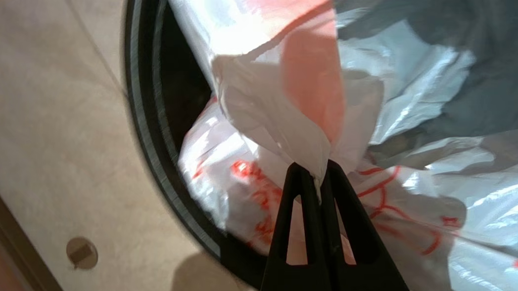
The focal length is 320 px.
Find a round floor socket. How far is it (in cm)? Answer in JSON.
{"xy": [80, 248], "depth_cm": 53.1}
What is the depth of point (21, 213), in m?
0.534
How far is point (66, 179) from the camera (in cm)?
50.6
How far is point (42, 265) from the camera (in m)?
0.547
